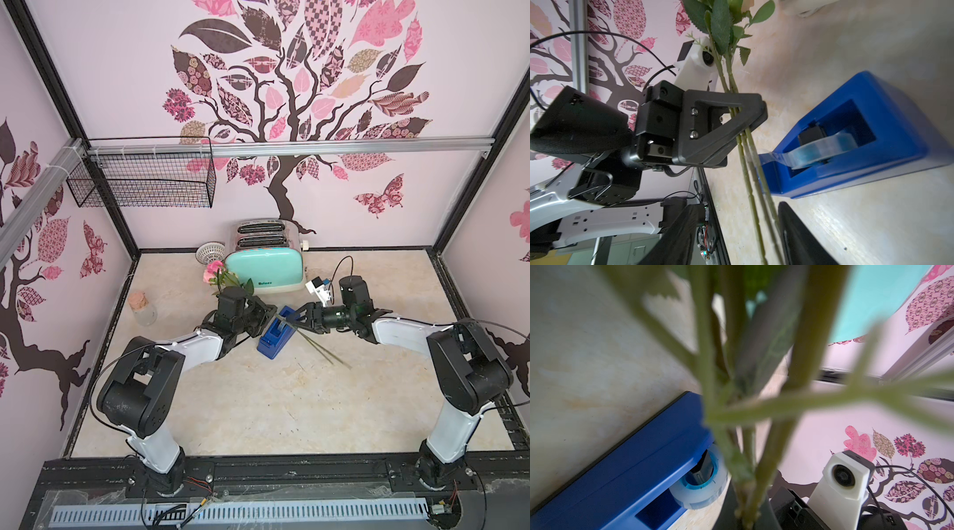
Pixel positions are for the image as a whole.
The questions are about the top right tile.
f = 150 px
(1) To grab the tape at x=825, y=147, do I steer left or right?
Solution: It's right for the tape at x=825, y=147.
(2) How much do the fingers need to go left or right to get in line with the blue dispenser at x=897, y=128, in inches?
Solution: 3.5 in to the right.
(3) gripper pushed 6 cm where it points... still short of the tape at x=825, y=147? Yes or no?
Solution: no
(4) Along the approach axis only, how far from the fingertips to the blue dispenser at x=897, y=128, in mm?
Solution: Around 12 mm to go.
